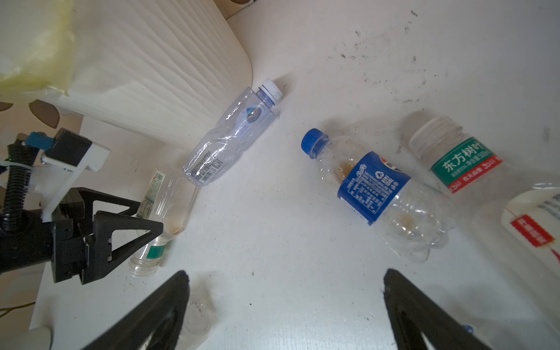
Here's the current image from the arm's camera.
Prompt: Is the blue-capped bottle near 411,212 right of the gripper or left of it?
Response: right

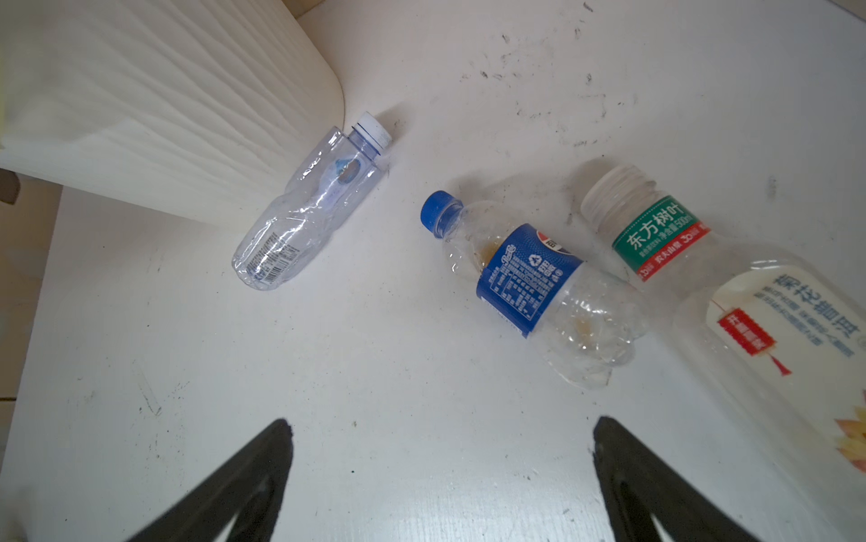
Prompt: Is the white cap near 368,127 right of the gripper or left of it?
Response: left

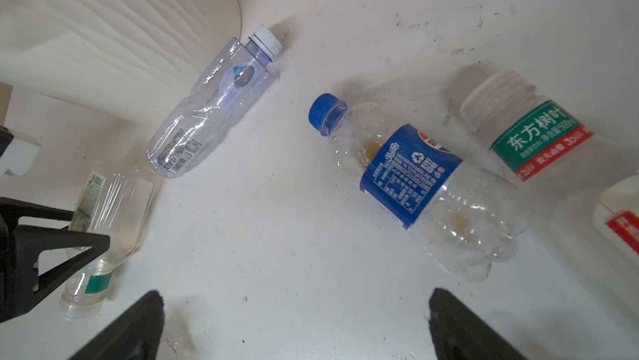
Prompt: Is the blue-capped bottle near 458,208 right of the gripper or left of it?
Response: right

